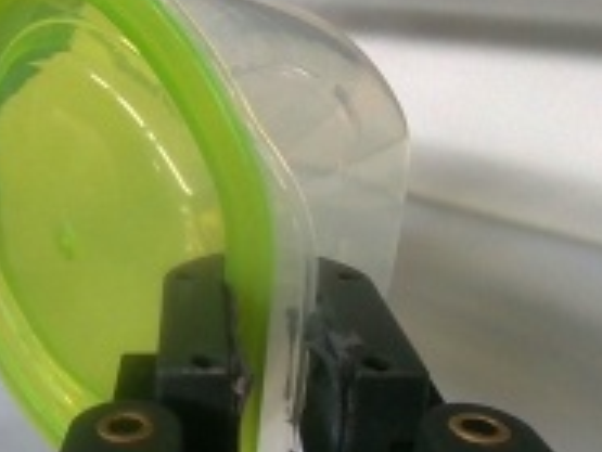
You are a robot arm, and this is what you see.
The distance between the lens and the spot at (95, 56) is 4.7in.
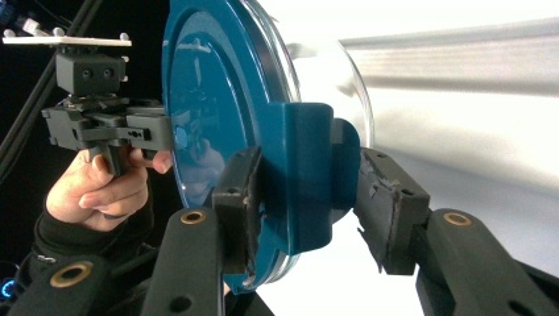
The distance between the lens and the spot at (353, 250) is 12.9in.
